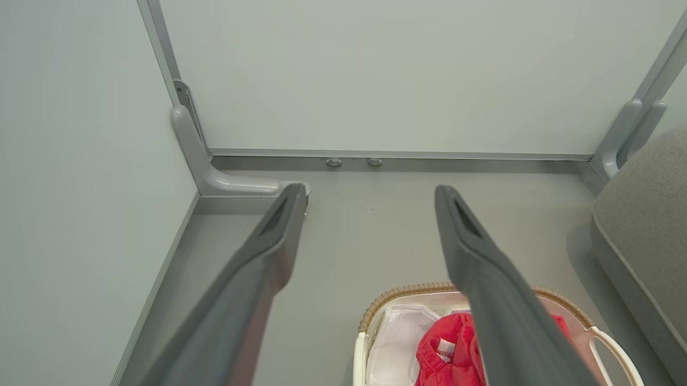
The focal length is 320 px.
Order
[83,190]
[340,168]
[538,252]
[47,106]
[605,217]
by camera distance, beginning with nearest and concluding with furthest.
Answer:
[47,106] < [83,190] < [605,217] < [538,252] < [340,168]

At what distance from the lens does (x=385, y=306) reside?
0.40 meters

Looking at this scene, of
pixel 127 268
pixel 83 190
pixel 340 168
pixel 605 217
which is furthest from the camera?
pixel 340 168

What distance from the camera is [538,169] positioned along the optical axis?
82.1 centimetres

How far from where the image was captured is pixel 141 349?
1.623ft

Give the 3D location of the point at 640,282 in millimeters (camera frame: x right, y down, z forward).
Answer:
(455, 139, 454)

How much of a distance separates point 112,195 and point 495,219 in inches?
26.91

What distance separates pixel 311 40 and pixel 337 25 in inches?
2.11

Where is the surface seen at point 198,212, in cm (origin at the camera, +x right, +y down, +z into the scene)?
(-30.4, 4.0, 68.9)

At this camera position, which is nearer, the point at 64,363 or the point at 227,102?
the point at 64,363

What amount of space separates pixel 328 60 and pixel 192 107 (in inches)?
11.28

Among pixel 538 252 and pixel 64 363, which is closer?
pixel 64 363

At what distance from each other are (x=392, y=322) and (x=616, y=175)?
47.0cm

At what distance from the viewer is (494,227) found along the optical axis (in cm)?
67.3

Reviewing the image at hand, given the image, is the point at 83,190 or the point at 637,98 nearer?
the point at 83,190

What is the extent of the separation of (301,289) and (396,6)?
1.686 feet

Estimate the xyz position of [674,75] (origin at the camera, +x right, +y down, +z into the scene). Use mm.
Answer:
(716, -251, 606)

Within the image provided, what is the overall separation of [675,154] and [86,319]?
0.77 metres

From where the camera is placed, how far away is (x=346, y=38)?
554 millimetres

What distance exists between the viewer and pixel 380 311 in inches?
15.61

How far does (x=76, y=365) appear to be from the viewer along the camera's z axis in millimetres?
330

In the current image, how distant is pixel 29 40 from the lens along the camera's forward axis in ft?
0.84

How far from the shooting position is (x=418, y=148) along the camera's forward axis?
2.395 feet
